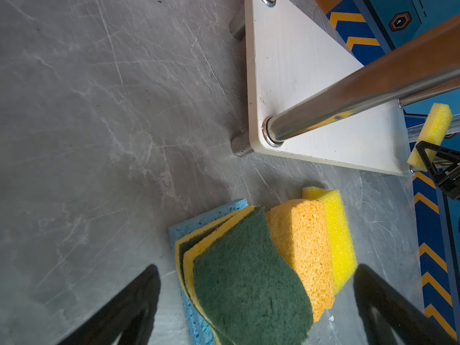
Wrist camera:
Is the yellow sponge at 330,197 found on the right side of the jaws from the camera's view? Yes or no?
Yes.

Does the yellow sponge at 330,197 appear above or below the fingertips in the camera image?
Above.

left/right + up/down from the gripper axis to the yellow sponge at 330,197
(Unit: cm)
Right by 10.6 centimetres, down by 8.4 centimetres.

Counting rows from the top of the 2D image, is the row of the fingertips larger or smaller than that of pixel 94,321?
Smaller.

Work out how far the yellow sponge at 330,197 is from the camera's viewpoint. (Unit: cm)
~28.8 centimetres.

